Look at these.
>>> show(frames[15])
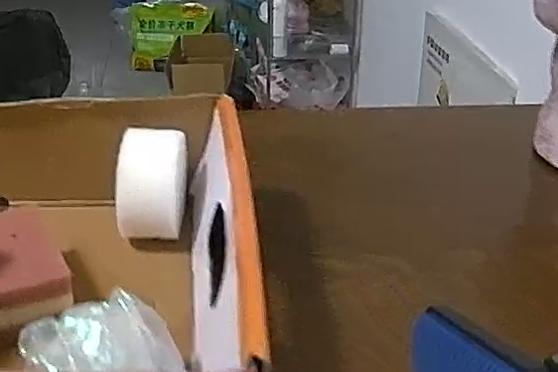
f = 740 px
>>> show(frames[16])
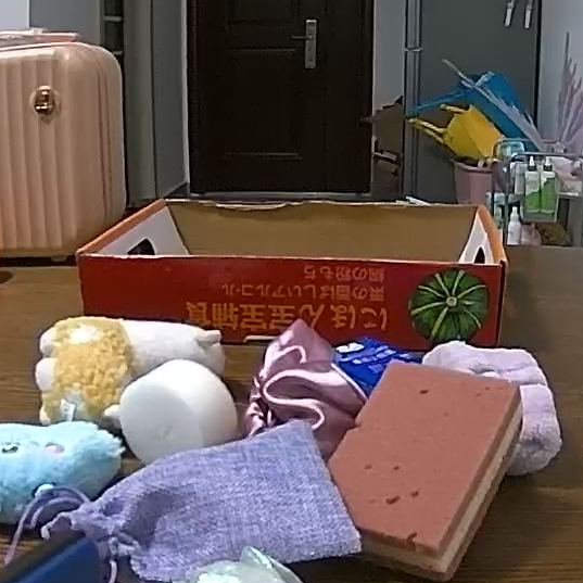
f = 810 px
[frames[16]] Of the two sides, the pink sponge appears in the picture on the right.
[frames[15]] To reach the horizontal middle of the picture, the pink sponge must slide right.
